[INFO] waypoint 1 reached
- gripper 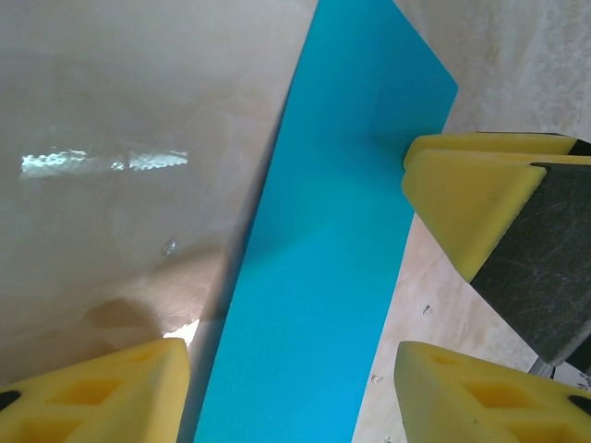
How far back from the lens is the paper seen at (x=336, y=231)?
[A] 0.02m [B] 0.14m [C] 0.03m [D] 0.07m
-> [B]
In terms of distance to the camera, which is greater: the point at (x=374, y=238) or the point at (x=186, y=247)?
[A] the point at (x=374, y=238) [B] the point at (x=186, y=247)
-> [A]
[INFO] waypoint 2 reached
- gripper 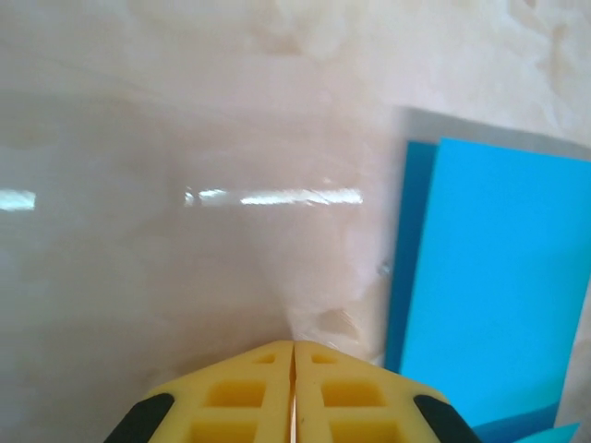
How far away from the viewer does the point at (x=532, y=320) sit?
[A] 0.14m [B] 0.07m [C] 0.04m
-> [A]
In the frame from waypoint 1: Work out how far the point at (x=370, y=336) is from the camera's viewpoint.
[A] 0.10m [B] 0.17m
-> [B]
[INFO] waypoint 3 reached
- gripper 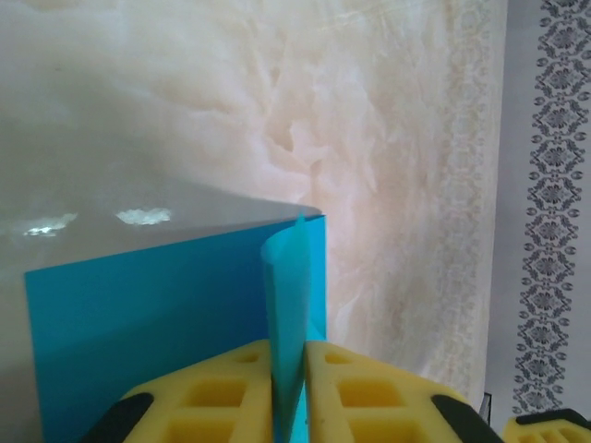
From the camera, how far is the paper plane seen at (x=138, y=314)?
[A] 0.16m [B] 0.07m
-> [B]
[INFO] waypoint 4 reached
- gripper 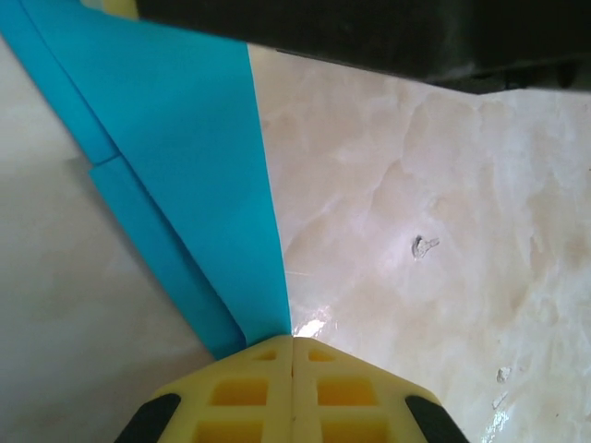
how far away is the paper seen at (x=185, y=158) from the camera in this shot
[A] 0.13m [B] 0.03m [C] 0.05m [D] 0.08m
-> [D]
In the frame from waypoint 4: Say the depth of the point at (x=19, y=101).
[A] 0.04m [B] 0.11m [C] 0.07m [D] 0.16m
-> [C]
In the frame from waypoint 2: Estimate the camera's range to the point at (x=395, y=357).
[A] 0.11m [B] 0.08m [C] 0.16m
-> [A]
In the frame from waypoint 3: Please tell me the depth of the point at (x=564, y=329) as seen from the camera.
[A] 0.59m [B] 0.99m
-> [A]
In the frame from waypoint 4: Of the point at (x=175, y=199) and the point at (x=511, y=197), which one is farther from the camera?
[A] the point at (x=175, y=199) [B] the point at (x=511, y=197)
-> [B]
